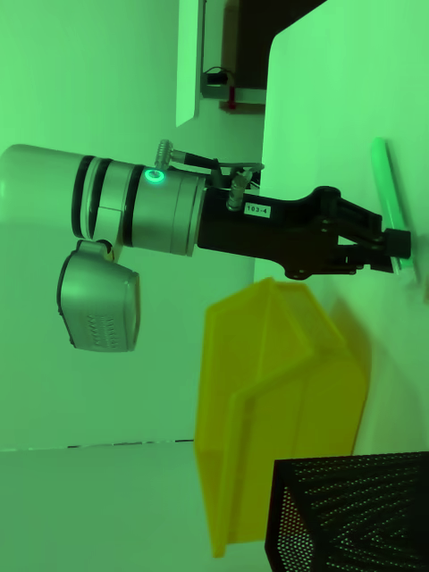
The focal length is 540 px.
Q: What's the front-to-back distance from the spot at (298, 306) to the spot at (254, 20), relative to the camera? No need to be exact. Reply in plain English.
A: 1919 millimeters.
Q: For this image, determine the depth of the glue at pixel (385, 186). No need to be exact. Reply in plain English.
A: Estimated at 406 millimeters.
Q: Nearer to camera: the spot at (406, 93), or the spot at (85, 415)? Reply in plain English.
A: Looks like the spot at (406, 93).
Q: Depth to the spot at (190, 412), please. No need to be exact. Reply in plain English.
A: Around 885 millimeters.
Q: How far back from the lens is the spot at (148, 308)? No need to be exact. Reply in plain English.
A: Its depth is about 838 millimeters.
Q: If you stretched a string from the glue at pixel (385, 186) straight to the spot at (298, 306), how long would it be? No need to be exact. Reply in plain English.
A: Roughly 130 millimeters.
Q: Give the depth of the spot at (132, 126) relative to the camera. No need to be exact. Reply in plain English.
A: I'd say 2770 millimeters.
